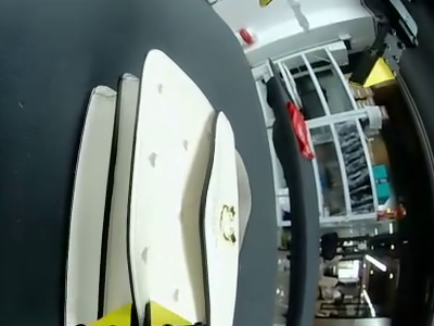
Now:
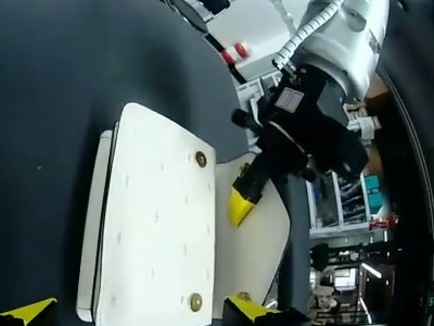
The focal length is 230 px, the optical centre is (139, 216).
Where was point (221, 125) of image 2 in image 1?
[237, 102]
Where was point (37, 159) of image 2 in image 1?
[21, 107]
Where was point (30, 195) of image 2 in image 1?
[9, 152]
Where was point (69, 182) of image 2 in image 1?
[64, 137]
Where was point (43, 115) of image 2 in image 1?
[33, 59]
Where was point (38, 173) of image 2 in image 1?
[21, 124]
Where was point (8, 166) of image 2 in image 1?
out of view
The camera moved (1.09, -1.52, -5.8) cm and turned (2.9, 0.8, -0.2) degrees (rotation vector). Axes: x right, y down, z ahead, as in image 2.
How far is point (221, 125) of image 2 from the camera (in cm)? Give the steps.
Same point in image 1: (237, 102)
Lens distortion: too large to triangulate
Depth ≈ 45.2 cm
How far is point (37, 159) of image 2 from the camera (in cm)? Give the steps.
Same point in image 1: (21, 107)
Lens distortion: too large to triangulate
Depth ≈ 18.6 cm
